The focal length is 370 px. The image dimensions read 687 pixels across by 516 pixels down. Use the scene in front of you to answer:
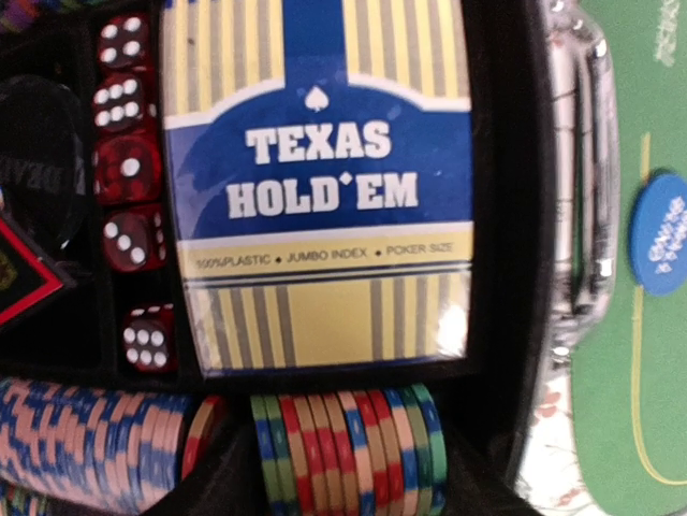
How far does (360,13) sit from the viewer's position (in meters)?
0.06

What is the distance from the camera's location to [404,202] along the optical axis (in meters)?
0.07

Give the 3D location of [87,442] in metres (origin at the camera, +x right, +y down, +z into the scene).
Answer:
(-0.065, 0.048, 0.069)

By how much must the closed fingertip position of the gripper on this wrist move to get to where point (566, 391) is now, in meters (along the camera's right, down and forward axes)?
(0.087, 0.002, 0.023)

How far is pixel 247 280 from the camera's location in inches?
3.02

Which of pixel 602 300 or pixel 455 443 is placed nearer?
pixel 455 443

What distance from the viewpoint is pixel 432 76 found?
0.07 m

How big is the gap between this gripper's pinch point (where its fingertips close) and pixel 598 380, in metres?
0.11

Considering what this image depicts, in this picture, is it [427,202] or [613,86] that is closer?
[427,202]

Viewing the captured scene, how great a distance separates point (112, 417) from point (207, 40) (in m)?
0.09

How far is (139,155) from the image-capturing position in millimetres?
74

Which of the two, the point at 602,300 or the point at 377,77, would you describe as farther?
the point at 602,300

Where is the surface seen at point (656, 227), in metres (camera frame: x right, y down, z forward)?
(0.119, -0.010, 0.102)

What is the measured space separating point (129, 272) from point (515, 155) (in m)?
0.09

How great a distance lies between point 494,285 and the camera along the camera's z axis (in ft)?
0.26

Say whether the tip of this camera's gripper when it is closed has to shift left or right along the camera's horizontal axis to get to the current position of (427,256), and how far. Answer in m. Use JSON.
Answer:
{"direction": "right", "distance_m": 0.018}

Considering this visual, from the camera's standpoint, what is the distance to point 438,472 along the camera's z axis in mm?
66

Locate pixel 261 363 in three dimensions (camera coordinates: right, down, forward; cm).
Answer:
(-1.9, 2.6, 8.2)

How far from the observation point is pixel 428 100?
0.07 m

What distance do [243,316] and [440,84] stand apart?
2.58 inches

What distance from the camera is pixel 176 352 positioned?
86mm

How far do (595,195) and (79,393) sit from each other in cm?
16.5

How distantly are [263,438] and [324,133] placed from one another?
0.07 m

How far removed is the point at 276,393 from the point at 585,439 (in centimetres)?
13.8

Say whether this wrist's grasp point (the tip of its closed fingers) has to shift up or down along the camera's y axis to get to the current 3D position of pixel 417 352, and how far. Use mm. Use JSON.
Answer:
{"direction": "up", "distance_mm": 29}
